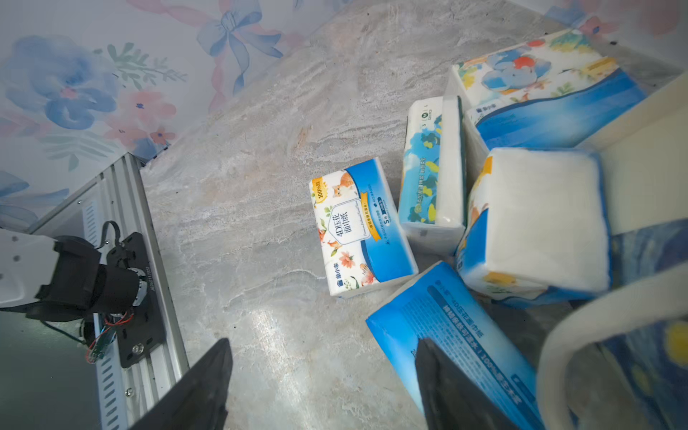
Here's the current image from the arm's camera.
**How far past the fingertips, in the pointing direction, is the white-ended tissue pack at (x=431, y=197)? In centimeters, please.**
roughly 15.3 cm

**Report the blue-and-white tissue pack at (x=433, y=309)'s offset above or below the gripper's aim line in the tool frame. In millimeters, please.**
down: 81 mm

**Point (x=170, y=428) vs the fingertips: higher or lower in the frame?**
lower

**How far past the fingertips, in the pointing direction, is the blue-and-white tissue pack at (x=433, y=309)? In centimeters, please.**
roughly 9.7 cm

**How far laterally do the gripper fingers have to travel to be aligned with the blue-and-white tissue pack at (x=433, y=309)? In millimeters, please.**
right: 94 mm

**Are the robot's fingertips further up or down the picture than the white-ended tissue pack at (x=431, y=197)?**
down

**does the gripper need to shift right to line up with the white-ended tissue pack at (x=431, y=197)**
yes

